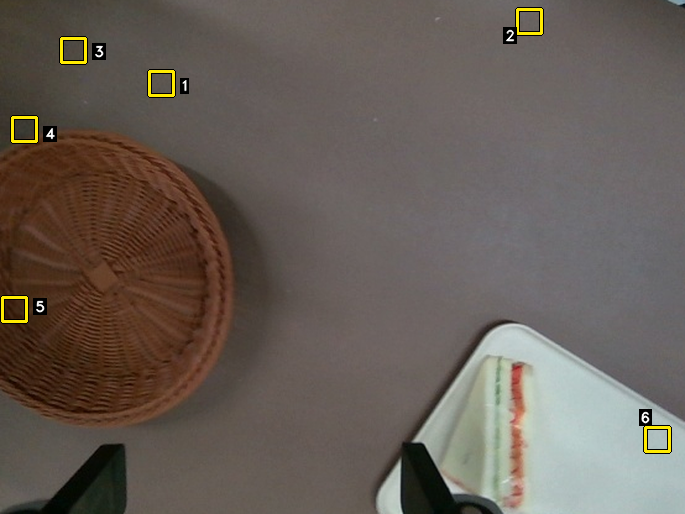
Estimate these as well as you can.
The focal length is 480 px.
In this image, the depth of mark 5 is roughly 489 mm.
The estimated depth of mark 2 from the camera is 472 mm.
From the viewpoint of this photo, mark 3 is 480 mm away.
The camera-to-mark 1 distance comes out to 482 mm.
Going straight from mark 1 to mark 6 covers 631 mm.
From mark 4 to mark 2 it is 525 mm.
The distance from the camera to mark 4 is 489 mm.
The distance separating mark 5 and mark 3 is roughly 276 mm.
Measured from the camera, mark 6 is 506 mm away.
